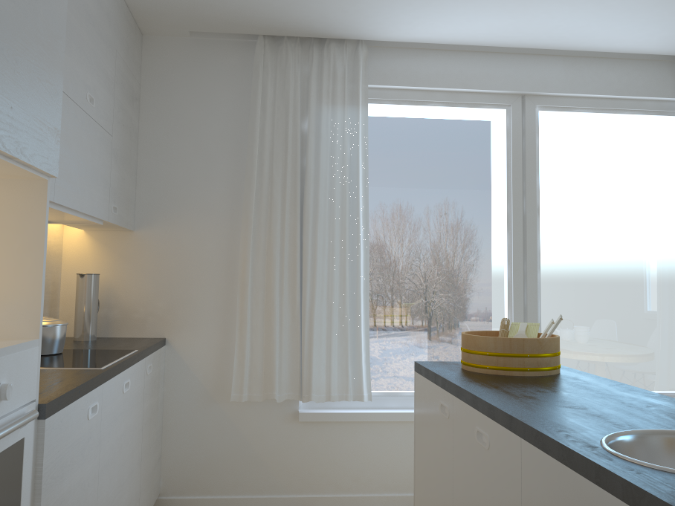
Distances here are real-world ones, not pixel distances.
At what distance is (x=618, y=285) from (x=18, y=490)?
356 cm

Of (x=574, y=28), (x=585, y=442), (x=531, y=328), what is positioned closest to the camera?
(x=585, y=442)

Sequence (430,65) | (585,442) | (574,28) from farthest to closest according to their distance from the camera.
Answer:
1. (430,65)
2. (574,28)
3. (585,442)

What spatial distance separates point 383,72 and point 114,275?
197 centimetres

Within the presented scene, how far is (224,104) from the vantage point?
3.82 m

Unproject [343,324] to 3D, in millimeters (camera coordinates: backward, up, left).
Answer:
(-3730, -401, -31)

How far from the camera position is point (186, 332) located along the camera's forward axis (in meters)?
3.74

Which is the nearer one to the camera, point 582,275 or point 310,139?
point 310,139

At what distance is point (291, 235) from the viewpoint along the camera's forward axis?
3.76m

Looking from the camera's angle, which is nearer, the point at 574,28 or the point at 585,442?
the point at 585,442

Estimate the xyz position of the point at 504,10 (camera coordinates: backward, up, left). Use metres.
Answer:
(-3.37, 1.26, -0.87)

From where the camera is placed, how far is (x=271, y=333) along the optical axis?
145 inches

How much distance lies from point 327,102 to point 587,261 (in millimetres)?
1879

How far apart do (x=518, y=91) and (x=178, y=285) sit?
2.35 m

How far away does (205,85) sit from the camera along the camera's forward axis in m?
3.81

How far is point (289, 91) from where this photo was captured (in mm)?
3787

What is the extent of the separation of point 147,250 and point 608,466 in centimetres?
299

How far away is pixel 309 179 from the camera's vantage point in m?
3.76

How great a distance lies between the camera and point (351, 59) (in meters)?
3.88

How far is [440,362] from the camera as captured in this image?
2.81 metres

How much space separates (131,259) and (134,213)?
0.86 feet

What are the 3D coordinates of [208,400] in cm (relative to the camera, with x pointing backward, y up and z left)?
(-374, -83, 73)

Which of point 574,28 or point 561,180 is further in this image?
point 561,180
